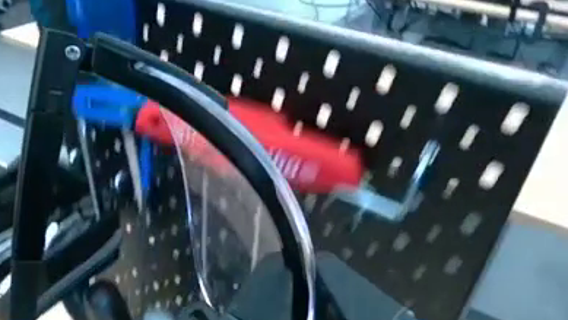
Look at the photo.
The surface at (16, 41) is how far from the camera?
Approx. 135.6 centimetres.

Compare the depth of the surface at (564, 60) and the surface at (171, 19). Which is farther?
The surface at (564, 60).

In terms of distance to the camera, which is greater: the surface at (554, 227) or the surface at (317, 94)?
The surface at (554, 227).

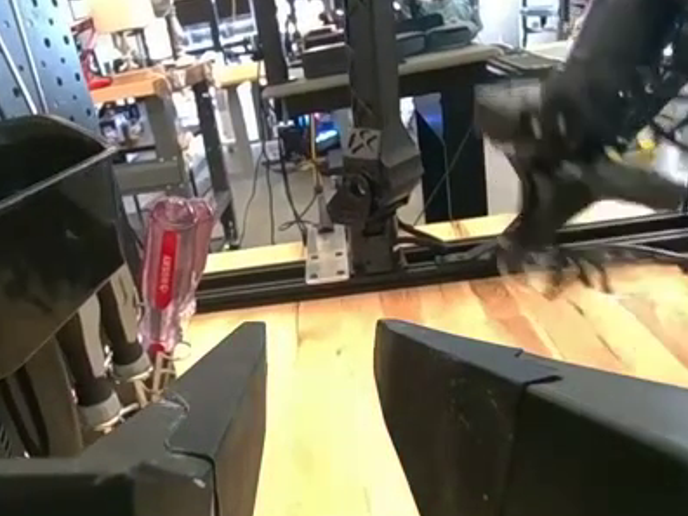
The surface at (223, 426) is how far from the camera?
Approx. 6.4 centimetres.

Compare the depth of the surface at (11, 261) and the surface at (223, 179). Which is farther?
The surface at (223, 179).

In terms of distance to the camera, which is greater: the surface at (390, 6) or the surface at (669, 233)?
The surface at (669, 233).

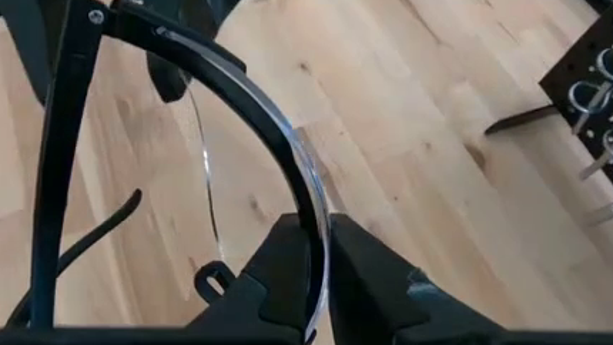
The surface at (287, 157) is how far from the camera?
Approx. 9.4 centimetres.

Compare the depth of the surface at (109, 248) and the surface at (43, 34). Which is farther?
The surface at (109, 248).

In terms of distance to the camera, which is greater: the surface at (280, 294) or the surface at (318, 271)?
The surface at (318, 271).

